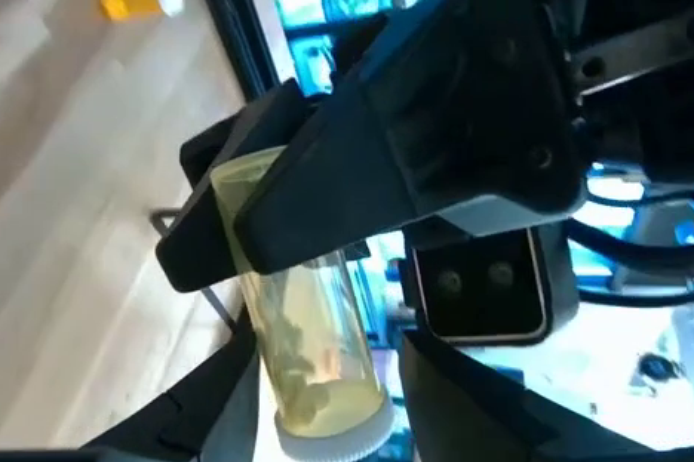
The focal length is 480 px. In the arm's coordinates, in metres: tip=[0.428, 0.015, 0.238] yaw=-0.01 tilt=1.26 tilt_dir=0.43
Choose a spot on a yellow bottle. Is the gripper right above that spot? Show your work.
Yellow bottle: pixel (288, 302)
Where the gripper would land: (289, 346)
Error right in the picture ≈ 0.000 m
Error up in the picture ≈ 0.010 m
Picture right, in the arm's axes = (cos(yaw), sin(yaw)) = (cos(-0.01), sin(-0.01)) = (1.000, -0.010)
Picture up, in the arm's axes = (-sin(yaw), cos(yaw)) = (0.010, 1.000)
Move = error right × picture right + error up × picture up = 0.000 × (1.000, -0.010) + 0.010 × (0.010, 1.000) = (0.000, 0.010) m
Goal = tip + move = (0.428, 0.015) + (0.000, 0.010) = (0.428, 0.025) m
Distance to move = √(0.000² + 0.010²) = 0.010 m
Lined up (within 0.02 m)? 0.010 < 0.02, so yes
